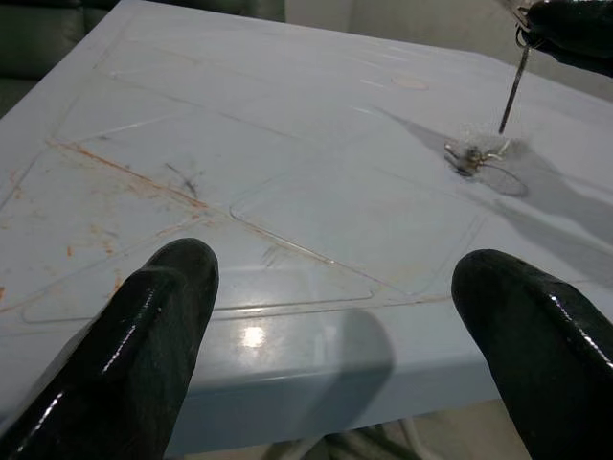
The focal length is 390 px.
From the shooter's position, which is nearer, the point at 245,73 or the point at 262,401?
the point at 262,401

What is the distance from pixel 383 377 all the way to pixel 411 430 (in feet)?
2.398

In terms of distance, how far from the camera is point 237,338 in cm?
13.6

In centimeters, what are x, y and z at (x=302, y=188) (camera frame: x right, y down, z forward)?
(-0.4, -2.5, 22.6)

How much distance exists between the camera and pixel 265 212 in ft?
0.658

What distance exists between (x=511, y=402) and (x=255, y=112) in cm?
28.4

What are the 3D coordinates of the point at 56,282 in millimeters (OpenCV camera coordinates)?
(-94, 19, 142)

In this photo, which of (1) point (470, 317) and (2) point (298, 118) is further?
(2) point (298, 118)

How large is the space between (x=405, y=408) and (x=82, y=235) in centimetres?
15.4

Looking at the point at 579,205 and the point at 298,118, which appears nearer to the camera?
the point at 579,205

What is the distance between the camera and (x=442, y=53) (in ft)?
2.367

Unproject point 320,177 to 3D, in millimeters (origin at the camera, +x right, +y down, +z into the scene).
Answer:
(7, -33, 240)

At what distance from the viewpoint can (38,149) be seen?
0.703ft

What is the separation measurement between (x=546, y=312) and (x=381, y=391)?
0.289 ft

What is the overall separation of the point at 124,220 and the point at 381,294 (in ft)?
0.400

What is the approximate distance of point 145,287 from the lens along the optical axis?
71 mm

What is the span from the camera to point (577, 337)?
6.3 centimetres

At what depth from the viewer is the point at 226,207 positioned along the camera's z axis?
0.653ft

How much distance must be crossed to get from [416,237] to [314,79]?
288 millimetres

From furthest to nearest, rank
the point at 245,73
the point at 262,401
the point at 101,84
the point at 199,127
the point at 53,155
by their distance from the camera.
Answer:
the point at 245,73 → the point at 101,84 → the point at 199,127 → the point at 53,155 → the point at 262,401

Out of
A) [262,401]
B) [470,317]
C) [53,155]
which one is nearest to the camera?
[470,317]

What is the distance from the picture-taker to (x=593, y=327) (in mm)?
63

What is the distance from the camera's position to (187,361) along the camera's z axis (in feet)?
0.266
